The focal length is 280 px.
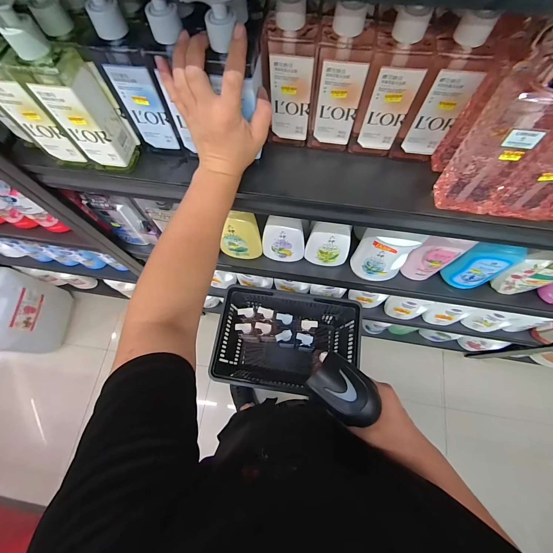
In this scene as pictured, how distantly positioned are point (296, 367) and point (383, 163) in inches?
34.01

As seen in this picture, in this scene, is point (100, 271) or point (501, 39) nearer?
point (501, 39)

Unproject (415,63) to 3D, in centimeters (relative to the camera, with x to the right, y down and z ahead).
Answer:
(16.8, -25.8, 34.1)

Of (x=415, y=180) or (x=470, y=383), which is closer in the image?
(x=415, y=180)

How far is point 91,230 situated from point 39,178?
18.9 cm

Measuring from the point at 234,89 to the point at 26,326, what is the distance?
165.5 cm

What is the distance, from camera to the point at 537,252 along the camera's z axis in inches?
22.73

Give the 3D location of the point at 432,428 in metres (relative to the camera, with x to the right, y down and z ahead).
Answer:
(0.869, 0.844, 1.572)

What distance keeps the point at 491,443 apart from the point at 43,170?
6.682 ft

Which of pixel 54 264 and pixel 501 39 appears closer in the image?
pixel 501 39

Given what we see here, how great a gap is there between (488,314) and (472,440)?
915mm

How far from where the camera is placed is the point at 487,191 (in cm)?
39.6

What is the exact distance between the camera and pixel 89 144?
1.385ft

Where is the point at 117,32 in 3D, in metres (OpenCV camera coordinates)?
(-0.185, -0.284, 0.329)

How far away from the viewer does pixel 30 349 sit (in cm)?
140.3

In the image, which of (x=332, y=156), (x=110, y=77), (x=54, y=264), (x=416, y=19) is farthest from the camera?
(x=54, y=264)

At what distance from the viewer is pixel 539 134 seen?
1.018 feet

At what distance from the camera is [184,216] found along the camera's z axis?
0.369 meters

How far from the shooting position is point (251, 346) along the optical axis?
3.837 ft

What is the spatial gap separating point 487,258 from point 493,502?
4.582 ft

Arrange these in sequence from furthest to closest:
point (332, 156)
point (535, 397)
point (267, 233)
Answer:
point (535, 397) > point (267, 233) > point (332, 156)

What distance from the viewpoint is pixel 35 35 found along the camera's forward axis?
30.5 cm

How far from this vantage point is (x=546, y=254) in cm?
57.0
